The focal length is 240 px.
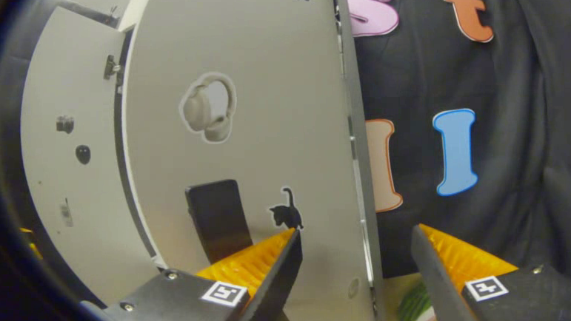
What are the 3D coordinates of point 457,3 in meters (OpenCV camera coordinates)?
(0.582, -0.650, 0.503)

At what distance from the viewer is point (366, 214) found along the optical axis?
0.315m

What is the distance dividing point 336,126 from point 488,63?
737mm

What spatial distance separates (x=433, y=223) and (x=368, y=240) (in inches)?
20.83

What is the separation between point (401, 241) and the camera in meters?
0.708

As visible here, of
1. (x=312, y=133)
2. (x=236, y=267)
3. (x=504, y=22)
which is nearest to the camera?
(x=236, y=267)

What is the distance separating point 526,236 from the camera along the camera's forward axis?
0.577 metres

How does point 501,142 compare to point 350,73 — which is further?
point 501,142

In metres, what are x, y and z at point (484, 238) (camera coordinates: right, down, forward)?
(0.725, 0.388, 0.633)

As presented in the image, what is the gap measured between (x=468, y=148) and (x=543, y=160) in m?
0.405

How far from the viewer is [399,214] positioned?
69.1cm

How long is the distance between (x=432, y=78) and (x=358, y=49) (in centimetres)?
25.7

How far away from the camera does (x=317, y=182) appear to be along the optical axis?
0.810 ft

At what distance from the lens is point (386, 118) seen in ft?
2.113

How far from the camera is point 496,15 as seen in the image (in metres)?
0.465

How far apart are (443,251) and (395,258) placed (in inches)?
30.77

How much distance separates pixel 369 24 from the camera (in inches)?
23.12

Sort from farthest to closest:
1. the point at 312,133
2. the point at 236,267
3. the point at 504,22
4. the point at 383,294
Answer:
the point at 504,22 > the point at 383,294 > the point at 312,133 > the point at 236,267

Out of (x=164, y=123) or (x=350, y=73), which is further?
(x=350, y=73)

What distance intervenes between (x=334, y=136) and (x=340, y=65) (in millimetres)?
117

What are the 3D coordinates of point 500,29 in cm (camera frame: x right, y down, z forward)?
(77.0, -55.1, 47.4)

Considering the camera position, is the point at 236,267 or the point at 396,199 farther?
the point at 396,199

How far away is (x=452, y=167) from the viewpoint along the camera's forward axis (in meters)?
0.624
